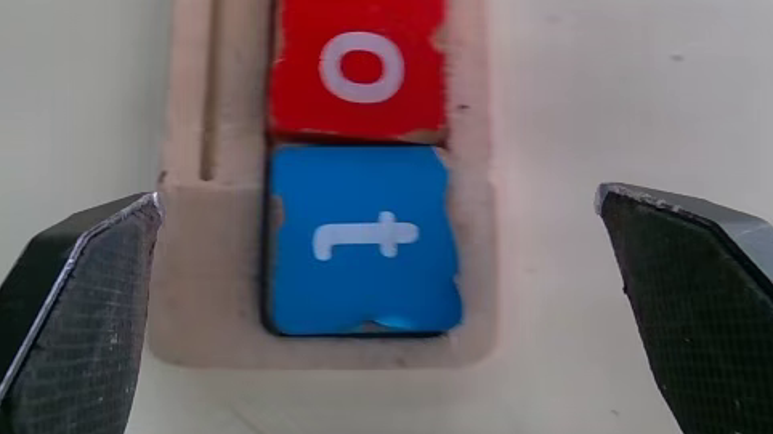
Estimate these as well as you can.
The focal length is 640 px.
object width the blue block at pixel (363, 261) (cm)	3
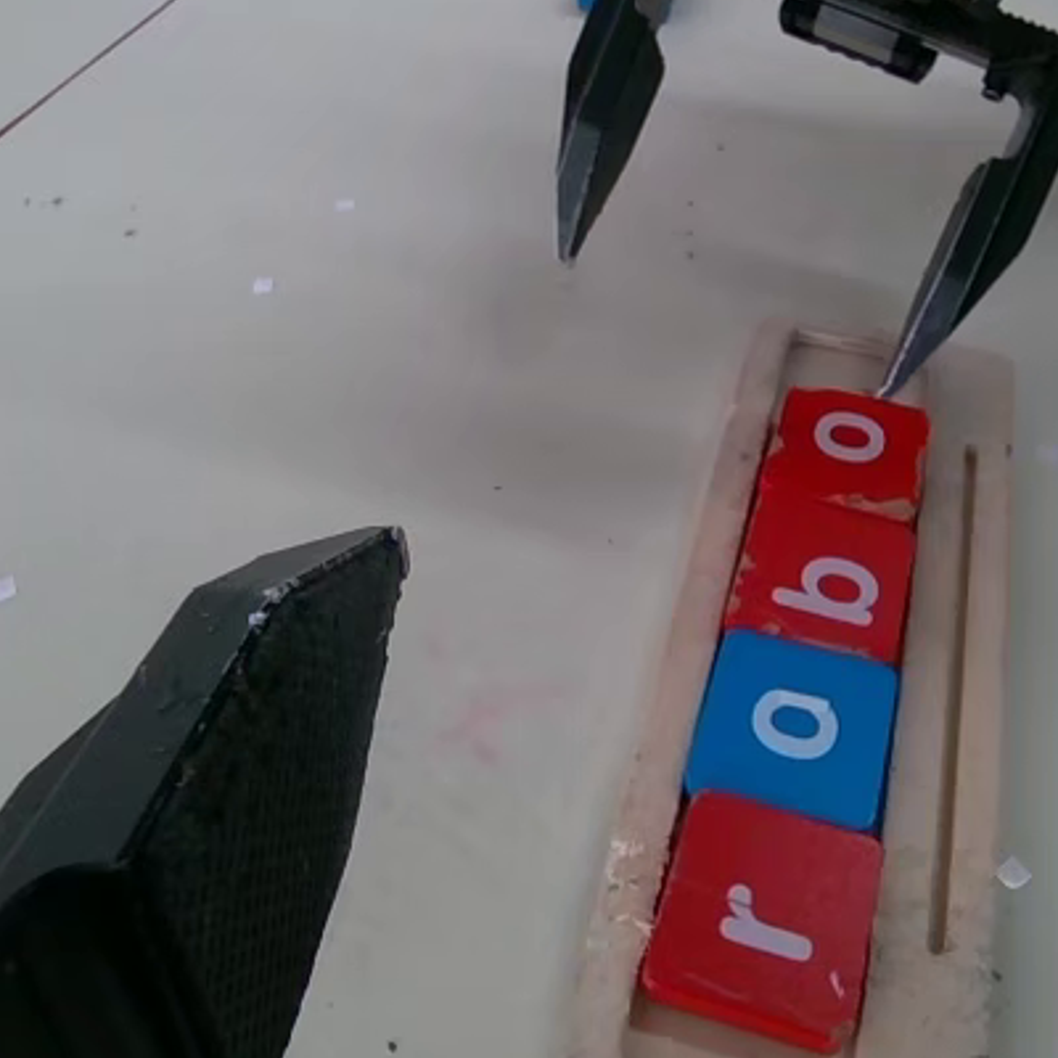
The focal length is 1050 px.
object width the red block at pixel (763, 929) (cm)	3
